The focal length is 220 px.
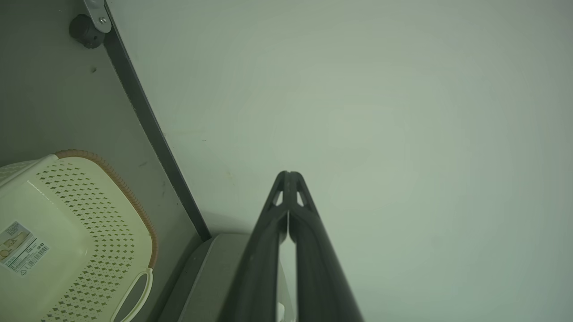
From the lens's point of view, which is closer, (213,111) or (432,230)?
(213,111)

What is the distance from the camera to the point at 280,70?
0.514 metres

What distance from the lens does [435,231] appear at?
0.755m

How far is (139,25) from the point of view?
479 mm

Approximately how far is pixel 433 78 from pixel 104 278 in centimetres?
84.8

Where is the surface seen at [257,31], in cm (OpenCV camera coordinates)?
(-7.3, -31.4, 47.0)

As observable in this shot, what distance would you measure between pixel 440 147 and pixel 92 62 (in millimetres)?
912

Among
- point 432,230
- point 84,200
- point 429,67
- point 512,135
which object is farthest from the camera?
point 432,230

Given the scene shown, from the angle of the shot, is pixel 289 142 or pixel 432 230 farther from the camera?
pixel 432 230

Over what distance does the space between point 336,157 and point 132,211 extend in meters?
0.519

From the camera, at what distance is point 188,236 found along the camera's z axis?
2.733 feet

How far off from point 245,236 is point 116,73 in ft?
2.174

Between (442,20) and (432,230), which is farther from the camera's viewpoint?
(432,230)

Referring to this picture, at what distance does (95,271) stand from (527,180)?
3.756ft

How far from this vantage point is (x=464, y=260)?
0.816 metres

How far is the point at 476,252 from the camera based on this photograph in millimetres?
783

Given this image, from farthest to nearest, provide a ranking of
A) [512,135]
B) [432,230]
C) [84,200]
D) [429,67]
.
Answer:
[432,230] > [512,135] > [429,67] > [84,200]

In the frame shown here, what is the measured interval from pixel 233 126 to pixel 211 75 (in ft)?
0.470

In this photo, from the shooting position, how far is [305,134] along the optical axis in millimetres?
602

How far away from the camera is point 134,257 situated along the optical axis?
454 mm

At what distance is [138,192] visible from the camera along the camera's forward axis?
1.999 ft

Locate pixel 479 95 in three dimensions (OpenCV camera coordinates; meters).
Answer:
(0.452, -0.181, 0.493)

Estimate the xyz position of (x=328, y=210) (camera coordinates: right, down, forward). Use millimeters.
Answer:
(136, 140, 756)
